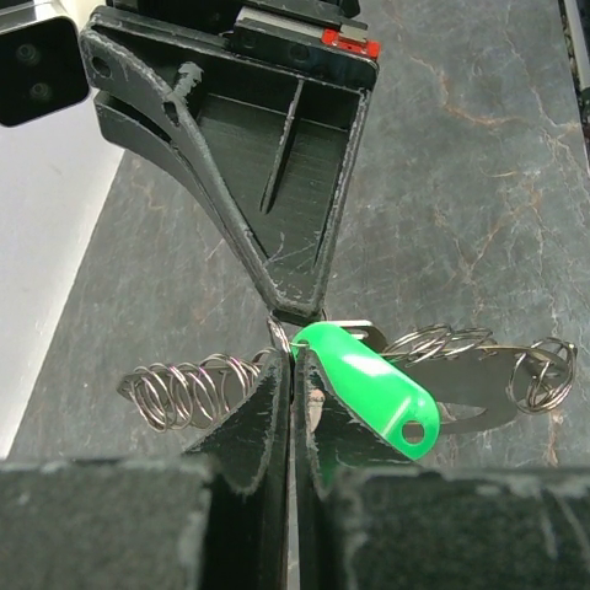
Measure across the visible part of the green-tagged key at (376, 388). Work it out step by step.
Real size ~ 4.6 cm
Endpoints: (306, 328), (435, 440)
Size in pixels = sqrt((435 - 306)**2 + (440 - 328)**2) = 171 px
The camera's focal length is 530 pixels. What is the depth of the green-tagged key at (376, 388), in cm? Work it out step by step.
Distance = focal length * real size / size in pixels = 530 * 4.6 / 171 = 14.3 cm
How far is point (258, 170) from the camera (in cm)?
17.7
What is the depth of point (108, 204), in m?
0.87
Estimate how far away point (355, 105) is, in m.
0.18
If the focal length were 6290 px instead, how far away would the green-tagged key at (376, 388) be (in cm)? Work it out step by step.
Distance = focal length * real size / size in pixels = 6290 * 4.6 / 171 = 169.2 cm
